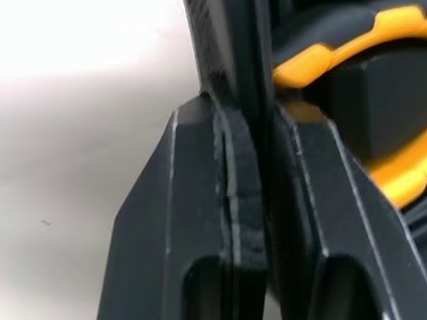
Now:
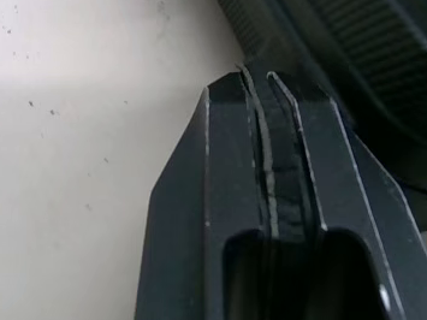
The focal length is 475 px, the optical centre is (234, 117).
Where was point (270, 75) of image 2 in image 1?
on the gripper
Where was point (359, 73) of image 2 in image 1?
moved
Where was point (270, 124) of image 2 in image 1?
on the gripper
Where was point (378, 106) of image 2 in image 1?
moved
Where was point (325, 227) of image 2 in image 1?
on the gripper
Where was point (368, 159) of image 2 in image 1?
on the gripper
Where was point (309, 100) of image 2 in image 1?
on the gripper
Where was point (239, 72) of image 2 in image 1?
on the gripper
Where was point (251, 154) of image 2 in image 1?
on the gripper
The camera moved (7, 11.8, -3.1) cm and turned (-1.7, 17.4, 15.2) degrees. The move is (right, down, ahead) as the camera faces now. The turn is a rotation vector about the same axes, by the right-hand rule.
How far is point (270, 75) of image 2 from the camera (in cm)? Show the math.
Match in image 1: it moves with the camera, so can't triangulate
Estimated depth ≈ 8.3 cm
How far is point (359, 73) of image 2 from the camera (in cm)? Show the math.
Match in image 1: it moved, so can't triangulate
Estimated depth ≈ 7.8 cm
